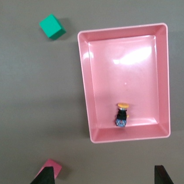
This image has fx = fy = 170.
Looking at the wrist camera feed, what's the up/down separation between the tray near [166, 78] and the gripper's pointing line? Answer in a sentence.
In the end effector frame, the vertical misalignment between the approach axis and the tray near [166, 78] is 10.0 centimeters up.
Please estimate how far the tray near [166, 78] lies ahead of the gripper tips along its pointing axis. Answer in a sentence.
Moving straight along its axis, the tool tip reaches the level of the tray near [166, 78] after 33.5 centimeters.
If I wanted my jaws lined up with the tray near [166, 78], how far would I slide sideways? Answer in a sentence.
For the fingers to line up with the tray near [166, 78], the hand should shift 15.8 centimeters right.
